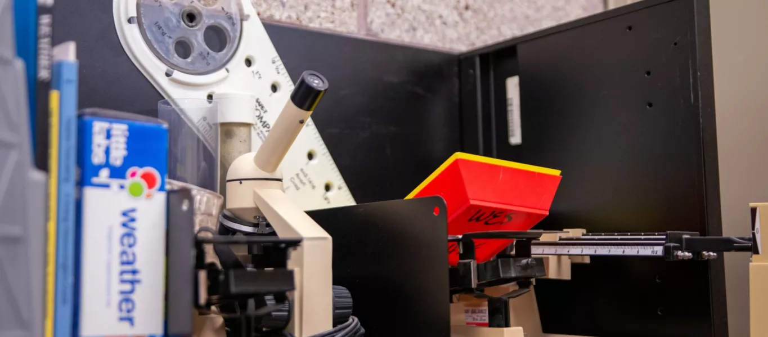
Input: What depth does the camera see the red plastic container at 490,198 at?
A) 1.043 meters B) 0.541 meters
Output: A
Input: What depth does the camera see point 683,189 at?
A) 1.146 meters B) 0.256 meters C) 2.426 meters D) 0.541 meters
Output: A
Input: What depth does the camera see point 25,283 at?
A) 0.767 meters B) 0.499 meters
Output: A
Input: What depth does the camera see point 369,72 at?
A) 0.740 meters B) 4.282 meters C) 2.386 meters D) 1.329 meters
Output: D
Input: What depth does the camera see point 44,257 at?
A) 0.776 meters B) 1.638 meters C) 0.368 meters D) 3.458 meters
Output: A
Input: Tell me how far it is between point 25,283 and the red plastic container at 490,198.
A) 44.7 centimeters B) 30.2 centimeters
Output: A
